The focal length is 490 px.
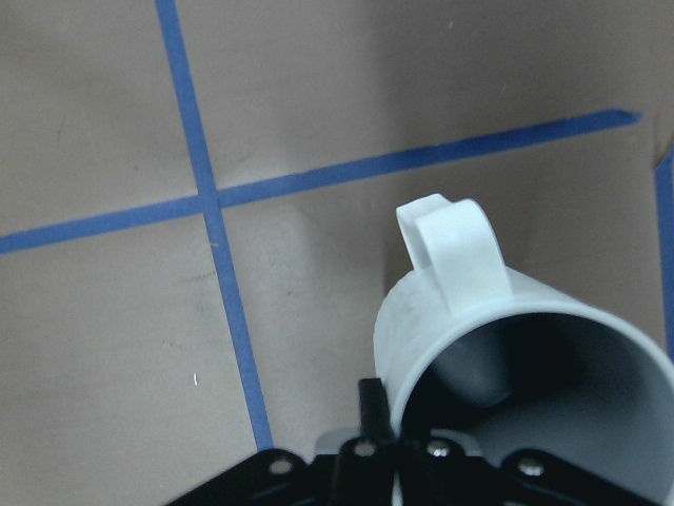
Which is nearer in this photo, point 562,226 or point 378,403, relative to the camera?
point 378,403

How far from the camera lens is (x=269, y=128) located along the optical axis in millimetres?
261

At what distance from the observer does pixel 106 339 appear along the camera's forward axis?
0.279m

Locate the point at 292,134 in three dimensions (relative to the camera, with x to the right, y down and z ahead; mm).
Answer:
(-25, -64, 261)

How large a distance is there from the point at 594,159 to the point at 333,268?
0.501ft

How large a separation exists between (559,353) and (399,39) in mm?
172

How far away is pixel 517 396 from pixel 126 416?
21.8cm

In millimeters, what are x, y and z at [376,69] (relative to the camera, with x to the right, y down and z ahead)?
(19, -97, 256)

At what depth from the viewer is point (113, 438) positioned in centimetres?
28.8

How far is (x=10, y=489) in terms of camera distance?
0.292 meters

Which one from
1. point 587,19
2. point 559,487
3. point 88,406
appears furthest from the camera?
point 88,406

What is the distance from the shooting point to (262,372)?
28.2cm

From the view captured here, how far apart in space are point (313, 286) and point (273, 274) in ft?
0.076

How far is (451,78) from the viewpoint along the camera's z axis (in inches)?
10.09

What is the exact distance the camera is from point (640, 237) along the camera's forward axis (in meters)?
0.269

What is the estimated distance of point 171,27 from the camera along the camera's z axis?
0.253m

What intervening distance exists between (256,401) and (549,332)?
0.556 feet

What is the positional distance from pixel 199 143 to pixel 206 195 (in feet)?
0.091

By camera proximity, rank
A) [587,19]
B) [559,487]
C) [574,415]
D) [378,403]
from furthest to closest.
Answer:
[587,19] → [574,415] → [378,403] → [559,487]

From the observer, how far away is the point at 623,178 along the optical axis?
0.866 ft

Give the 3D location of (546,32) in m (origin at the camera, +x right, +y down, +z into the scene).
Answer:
(0.107, -0.115, 0.252)

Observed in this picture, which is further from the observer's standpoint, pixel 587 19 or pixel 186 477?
pixel 186 477

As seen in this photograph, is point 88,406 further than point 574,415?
Yes
